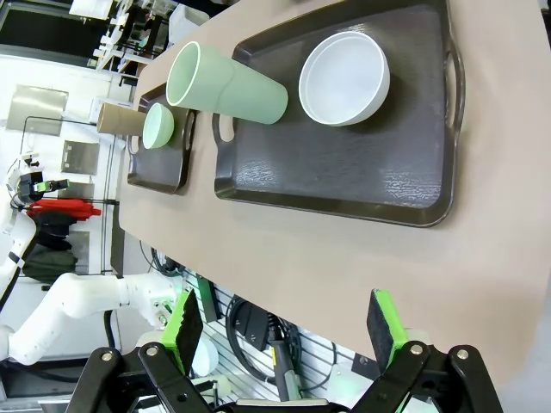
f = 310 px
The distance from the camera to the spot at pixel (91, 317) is 379 cm.
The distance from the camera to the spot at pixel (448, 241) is 28 cm.
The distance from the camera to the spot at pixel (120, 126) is 75 cm.
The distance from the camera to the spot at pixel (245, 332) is 71 cm.
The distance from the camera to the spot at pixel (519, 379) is 21 cm.
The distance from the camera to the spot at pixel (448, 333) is 27 cm.
